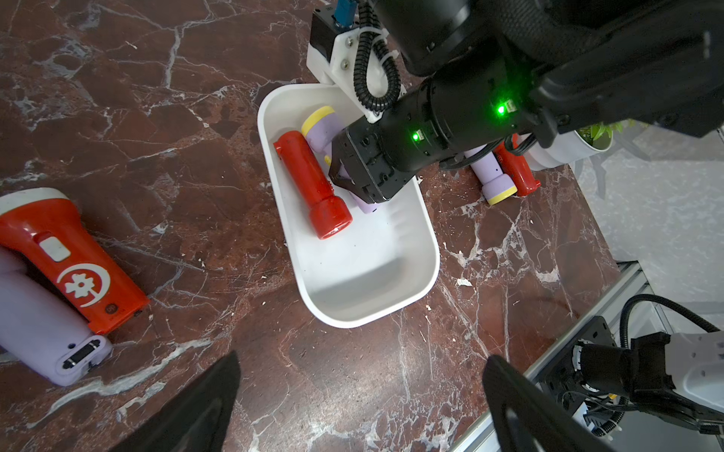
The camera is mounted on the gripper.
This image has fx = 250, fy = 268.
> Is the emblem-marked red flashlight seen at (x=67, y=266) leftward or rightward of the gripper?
Easy: left.
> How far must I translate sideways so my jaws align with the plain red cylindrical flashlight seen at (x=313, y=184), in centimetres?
5.2 cm left, more or less.
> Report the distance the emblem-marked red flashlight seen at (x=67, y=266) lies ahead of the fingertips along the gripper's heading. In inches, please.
Looks like 3.9 in.
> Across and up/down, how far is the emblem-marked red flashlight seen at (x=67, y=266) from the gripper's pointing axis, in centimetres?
You'd move 22.7 cm left and 2.8 cm down.
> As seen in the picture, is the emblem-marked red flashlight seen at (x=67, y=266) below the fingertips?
No.
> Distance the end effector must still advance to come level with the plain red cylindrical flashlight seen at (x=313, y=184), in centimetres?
I'd say 21.1 cm.
